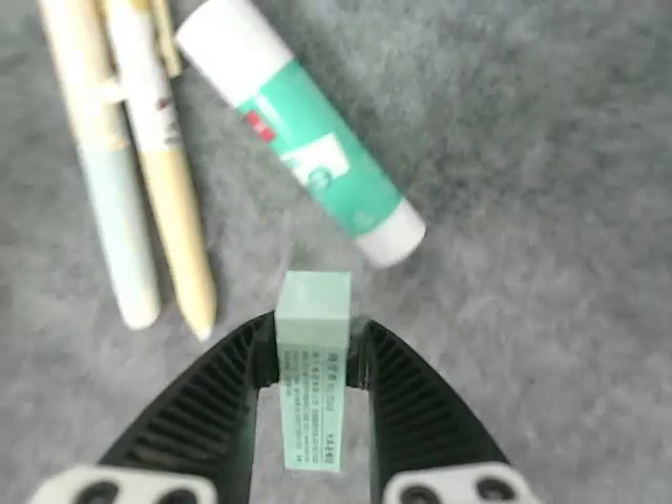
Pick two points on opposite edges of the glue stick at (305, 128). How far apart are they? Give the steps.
Actual span ≈ 2.0 cm
Edge pixels: (277, 154), (332, 105)
Apparent span = sqrt((332 - 277)^2 + (154 - 105)^2) = 74 px
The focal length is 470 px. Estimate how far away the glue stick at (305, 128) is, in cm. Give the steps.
Distance from the camera = focal length * actual span / apparent span = 470 * 2.0 / 74 = 12.7 cm
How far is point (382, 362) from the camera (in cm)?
11.4
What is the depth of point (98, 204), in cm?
14.4
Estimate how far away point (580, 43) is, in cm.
12.8
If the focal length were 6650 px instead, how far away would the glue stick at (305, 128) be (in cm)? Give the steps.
Distance from the camera = focal length * actual span / apparent span = 6650 * 2.0 / 74 = 179.7 cm
